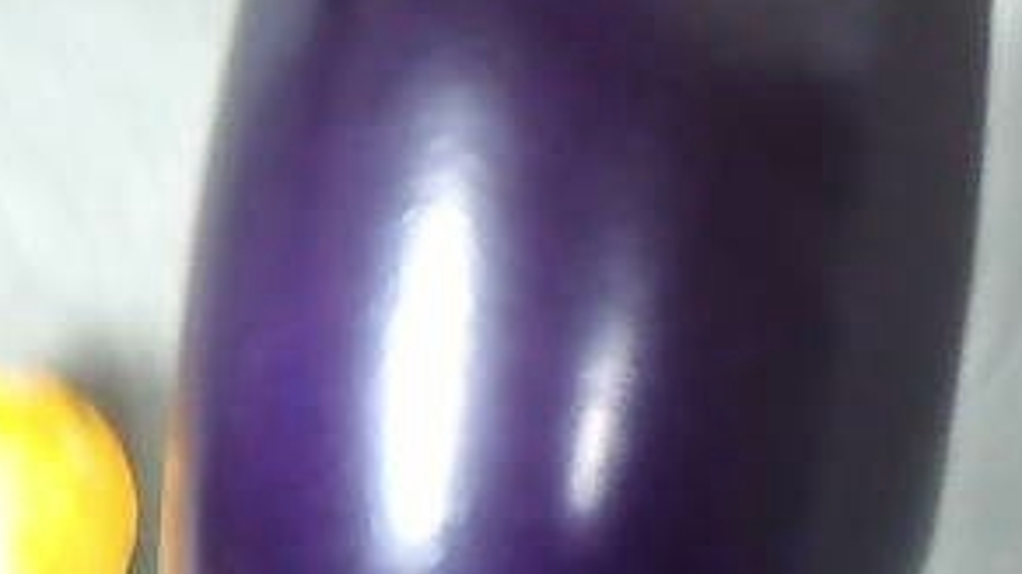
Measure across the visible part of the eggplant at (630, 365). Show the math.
True size ~ 4.4 cm
Endpoints: (190, 311), (951, 406)
Apparent size = sqrt((951 - 190)**2 + (406 - 311)**2) = 767 px
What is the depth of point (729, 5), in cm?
7.8
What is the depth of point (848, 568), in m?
0.086
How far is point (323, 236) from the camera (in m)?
0.080
